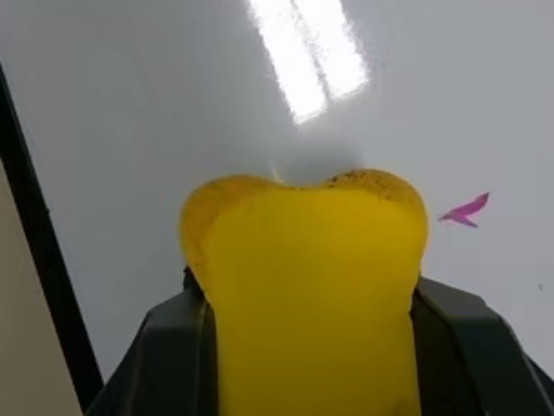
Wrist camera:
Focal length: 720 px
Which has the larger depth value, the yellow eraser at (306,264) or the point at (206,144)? The point at (206,144).
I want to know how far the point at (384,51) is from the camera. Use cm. About 11.4 centimeters.
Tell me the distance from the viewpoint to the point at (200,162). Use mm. About 110 millimeters.
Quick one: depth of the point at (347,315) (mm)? About 85 millimeters.
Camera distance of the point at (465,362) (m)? About 0.073 meters.
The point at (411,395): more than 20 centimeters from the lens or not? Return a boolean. False
